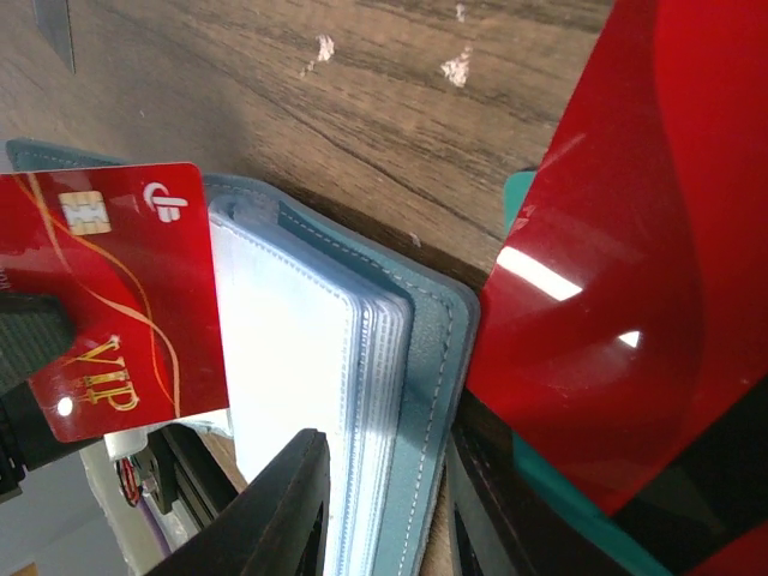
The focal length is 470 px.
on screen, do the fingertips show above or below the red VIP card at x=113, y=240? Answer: below
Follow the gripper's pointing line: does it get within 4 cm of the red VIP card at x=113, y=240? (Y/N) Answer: N
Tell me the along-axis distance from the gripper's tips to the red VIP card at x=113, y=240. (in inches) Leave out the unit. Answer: 1.5
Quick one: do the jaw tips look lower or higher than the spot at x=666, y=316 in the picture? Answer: lower
